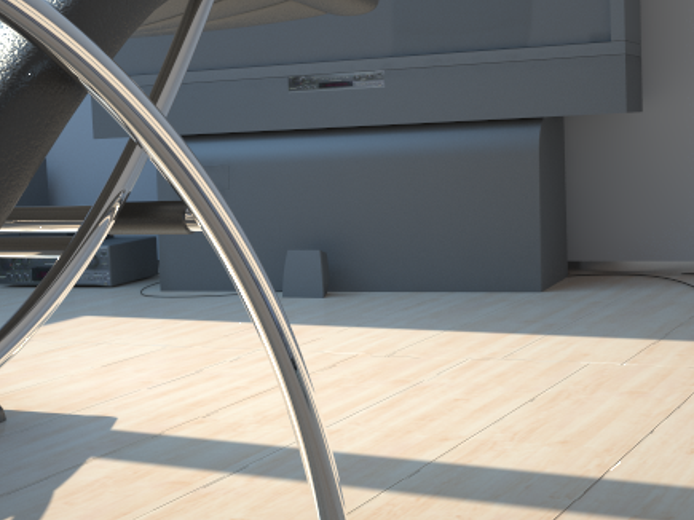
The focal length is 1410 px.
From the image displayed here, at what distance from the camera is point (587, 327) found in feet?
11.1

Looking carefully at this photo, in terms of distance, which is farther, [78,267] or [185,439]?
[185,439]

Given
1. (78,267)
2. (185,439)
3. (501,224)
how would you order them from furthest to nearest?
(501,224) > (185,439) > (78,267)

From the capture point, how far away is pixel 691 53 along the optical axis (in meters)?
4.32

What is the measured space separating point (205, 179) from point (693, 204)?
3333 millimetres

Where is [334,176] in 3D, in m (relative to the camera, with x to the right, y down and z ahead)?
(-0.04, -0.25, 4.27)

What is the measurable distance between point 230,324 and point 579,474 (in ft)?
5.79

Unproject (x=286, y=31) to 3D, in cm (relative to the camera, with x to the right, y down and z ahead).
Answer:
(-19, -70, 432)

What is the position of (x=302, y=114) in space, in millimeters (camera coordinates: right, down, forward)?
(-138, -444, 4319)

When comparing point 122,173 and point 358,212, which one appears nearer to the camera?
point 122,173

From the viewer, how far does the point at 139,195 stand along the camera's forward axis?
517cm

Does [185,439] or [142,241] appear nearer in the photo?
[185,439]

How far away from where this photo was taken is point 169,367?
3.01 meters

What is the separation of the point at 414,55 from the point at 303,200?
54 centimetres

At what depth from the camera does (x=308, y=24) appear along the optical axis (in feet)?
14.1

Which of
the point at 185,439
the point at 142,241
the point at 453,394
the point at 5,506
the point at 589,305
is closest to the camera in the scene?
the point at 5,506

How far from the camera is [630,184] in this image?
14.5 ft

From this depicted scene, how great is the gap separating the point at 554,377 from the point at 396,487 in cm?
87

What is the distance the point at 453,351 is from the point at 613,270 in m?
1.52

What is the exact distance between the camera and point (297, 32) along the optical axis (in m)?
4.31

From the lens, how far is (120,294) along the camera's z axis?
4.45 m

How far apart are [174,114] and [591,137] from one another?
1296 mm

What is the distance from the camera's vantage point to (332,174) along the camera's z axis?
14.0ft
